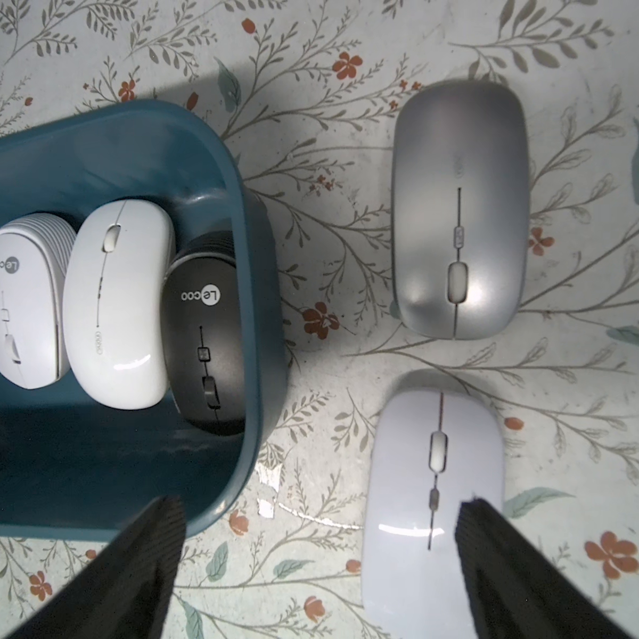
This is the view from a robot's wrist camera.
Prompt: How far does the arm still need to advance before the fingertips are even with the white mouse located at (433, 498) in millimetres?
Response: ~42 mm

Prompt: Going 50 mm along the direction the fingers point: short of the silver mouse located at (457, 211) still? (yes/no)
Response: Yes

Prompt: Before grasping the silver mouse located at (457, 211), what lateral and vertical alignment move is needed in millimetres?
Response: Right 55 mm; up 56 mm

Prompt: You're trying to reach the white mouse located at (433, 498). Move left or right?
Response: Right

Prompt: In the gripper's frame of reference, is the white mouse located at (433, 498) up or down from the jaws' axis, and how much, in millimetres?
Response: Down 46 mm

